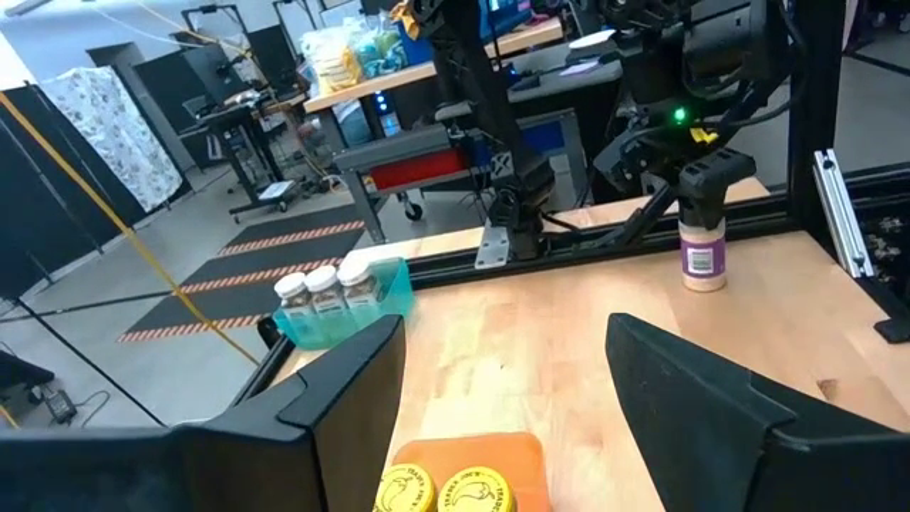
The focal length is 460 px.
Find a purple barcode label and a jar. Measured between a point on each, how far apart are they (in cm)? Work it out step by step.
Purple barcode label: at (703, 255), depth ≈ 52.7 cm
Jar: at (323, 285), depth ≈ 63.2 cm
Gap in the image plane ≈ 46.8 cm
Depth gap = 63.2 - 52.7 = 10.5 cm
Straight-line distance = sqrt(gap in the image plane^2 + depth gap^2) = sqrt(46.8^2 + 10.5^2) = 48.0 cm
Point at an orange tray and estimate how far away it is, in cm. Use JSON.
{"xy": [506, 452], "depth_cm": 37.1}
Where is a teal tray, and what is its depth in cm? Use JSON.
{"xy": [317, 332], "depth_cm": 66.4}
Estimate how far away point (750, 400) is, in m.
0.065
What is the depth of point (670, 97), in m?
0.445
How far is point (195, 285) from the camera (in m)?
3.298
